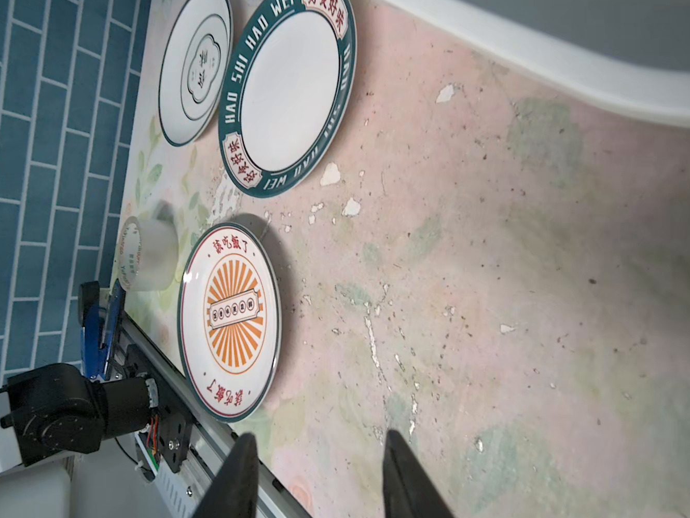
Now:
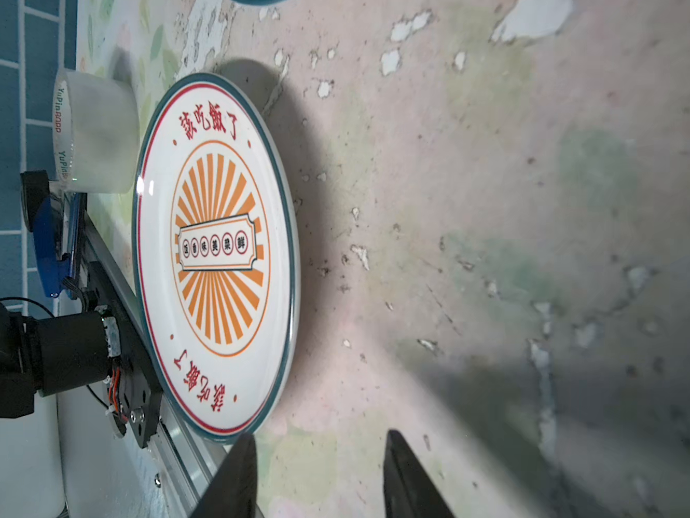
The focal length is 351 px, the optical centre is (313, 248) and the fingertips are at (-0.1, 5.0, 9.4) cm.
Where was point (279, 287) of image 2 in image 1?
[271, 325]
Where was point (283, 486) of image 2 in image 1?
[278, 439]
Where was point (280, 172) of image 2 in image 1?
[270, 266]
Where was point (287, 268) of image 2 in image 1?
[275, 314]
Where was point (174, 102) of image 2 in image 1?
[210, 235]
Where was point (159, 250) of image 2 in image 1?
[197, 318]
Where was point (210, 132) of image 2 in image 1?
[231, 249]
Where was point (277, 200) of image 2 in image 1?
[269, 280]
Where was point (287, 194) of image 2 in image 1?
[274, 277]
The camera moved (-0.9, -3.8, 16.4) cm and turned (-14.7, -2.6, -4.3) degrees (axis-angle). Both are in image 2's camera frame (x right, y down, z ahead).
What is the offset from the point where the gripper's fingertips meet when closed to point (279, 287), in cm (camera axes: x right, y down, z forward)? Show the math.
Same point in image 1: (271, 325)
Lens distortion: small, but non-square pixels can throw off triangulation
Depth by eye ≈ 14.8 cm
Right of the camera = (x - centre x) · depth / focal length = (279 - 313) · 14.8 / 351 = -1.4 cm
Down from the camera = (y - centre y) · depth / focal length = (287 - 248) · 14.8 / 351 = 1.6 cm
Offset = (right, down, depth) - fingertips = (-1.4, 1.6, 14.8) - (-0.1, 5.0, 9.4) = (-1.3, -3.4, 5.4) cm
Would the fingertips close on that exact spot? no
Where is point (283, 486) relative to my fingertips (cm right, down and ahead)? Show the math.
Same point in image 1: (278, 439)
Lens distortion: small
Without the rotation = (278, 439) rotated by (14.7, 2.6, 4.3) degrees = (287, 332)
Disparity in y = 332 - 486 = -154 px
Pixels from centre = 332 - 248 = 84 px
Depth = (focal length · move down - pixels from centre · move ahead) / disparity = (351 · (-3.8) - 84 · 16.4) / (-154) = (-1333.8 - 1377.6) / (-154) = -2711.4 / (-154) = 17.6 cm
Right of the camera ≈ -1.5 cm
Down from the camera ≈ 11.1 cm
Offset = (right, down, depth) - fingertips = (-1.5, 11.1, 17.6) - (-0.1, 5.0, 9.4) = (-1.4, 6.1, 8.2) cm
Would the fingertips close on that exact spot? no
